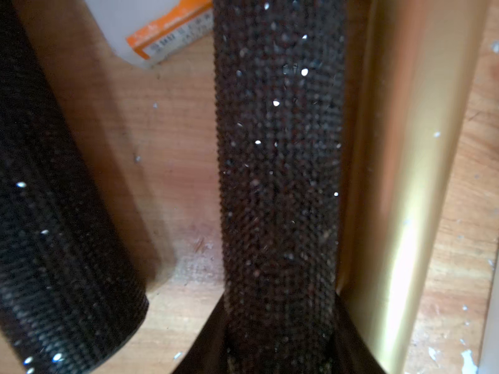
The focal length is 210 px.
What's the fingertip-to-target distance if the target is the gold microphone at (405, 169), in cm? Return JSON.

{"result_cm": 7.4}

